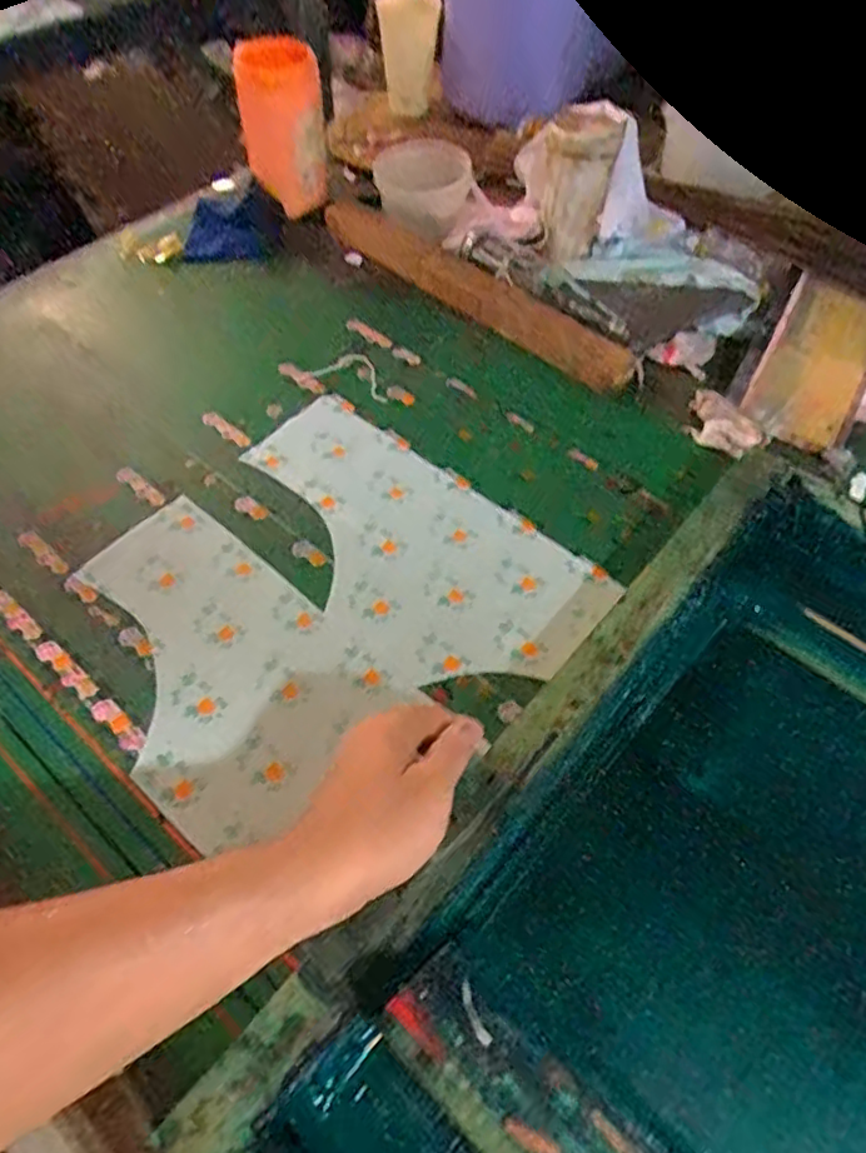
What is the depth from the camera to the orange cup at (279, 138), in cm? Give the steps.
Edges: (271, 36), (296, 219)
Physical size parallel to the image plane ≈ 22.4 cm
Size in the image = √((296 − 271)² + (219 − 36)²) = 185 px
Focal length ≈ 720 px
Depth = focal length × physical size ÷ size in the image = 720 × 22.4 ÷ 185 = 87.2 cm
